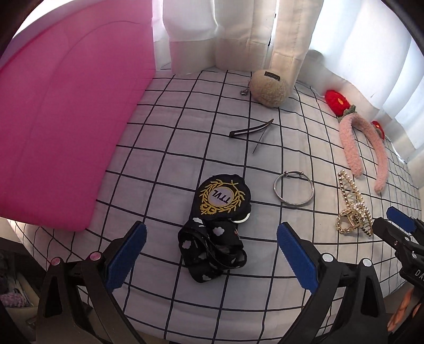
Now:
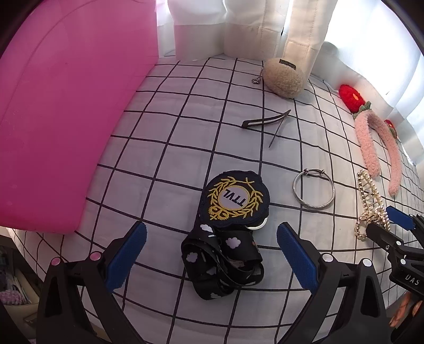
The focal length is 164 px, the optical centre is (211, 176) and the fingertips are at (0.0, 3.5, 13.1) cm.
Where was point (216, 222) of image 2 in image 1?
[206, 216]
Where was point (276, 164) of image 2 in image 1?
[259, 168]
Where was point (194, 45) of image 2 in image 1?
[188, 60]
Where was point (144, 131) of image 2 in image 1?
[145, 141]
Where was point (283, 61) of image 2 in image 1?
[268, 73]
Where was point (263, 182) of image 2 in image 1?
[246, 184]
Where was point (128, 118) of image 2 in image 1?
[130, 129]
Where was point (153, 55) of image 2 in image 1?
[150, 68]
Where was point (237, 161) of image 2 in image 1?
[224, 166]
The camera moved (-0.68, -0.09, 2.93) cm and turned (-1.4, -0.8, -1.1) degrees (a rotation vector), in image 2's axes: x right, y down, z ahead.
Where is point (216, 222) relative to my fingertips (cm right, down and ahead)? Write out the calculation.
In image 1: (206, 216)
Lens distortion: small
With the camera's turn undone = (206, 216) rotated by (1.4, 0.8, 1.1) degrees = (208, 212)
Shift in y = 212 − 222 = -10 px
Pixels from centre = 212 − 176 = 36 px
Depth = (focal length × move down − pixels from centre × move ahead) / shift = (164 × (-0.09) − 36 × 2.93) / (-10) = (-14.76 − 105.48) / (-10) = -120.24 / (-10) = 12.0 cm
Right of the camera = (x − centre x) × depth / focal length = (216 − 211) × 12.0 / 164 = 0.4 cm
Down from the camera = (y − centre y) × depth / focal length = (222 − 176) × 12.0 / 164 = 3.4 cm
From the fingertips = (right, down, depth) − fingertips = (0.4, 3.4, 12.0) − (0.0, 3.5, 13.1) = (0.4, -0.1, -1.1) cm
Would the fingertips close on that exact spot? yes
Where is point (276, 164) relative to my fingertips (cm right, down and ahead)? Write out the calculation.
In image 1: (259, 168)
Lens distortion: too large to triangulate
Depth ≈ 15.2 cm
Right of the camera ≈ 6.4 cm
Down from the camera ≈ -1.2 cm
From the fingertips = (right, down, depth) − fingertips = (6.4, -1.2, 15.2) − (0.0, 3.5, 13.1) = (6.4, -4.7, 2.1) cm
Would the fingertips close on that exact spot? no
